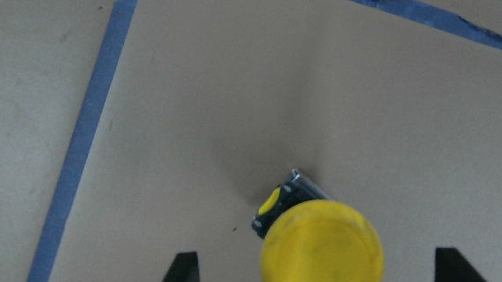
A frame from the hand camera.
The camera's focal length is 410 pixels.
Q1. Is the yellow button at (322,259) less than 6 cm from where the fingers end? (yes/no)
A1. Yes.

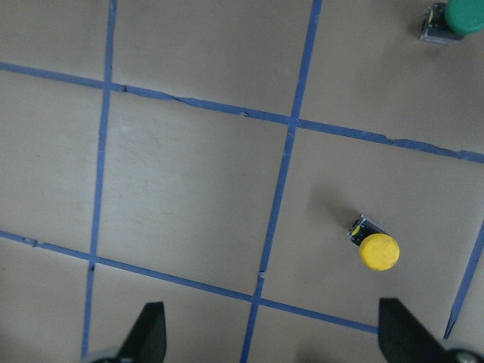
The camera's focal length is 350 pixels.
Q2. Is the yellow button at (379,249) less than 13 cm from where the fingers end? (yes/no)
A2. No.

